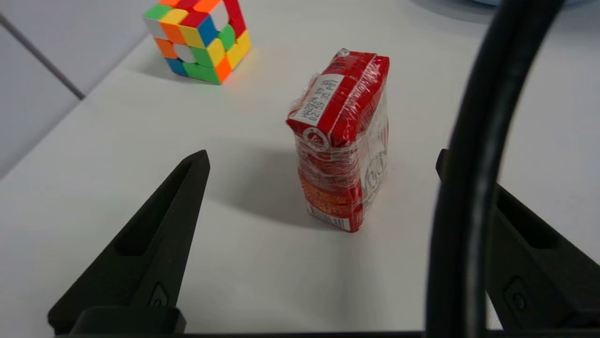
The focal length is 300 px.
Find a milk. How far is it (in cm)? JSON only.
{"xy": [344, 142], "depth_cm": 11.5}
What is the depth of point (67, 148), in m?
0.253
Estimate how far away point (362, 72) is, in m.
0.125
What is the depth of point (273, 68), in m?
0.270
